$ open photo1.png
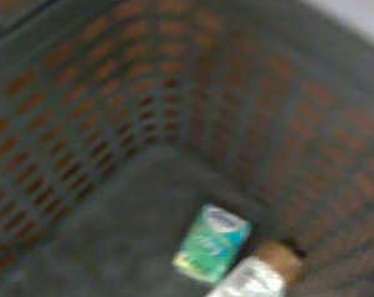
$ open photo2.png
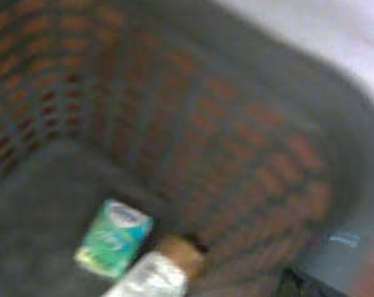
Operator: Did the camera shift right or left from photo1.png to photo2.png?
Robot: Right
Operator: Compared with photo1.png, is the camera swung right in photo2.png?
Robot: Yes
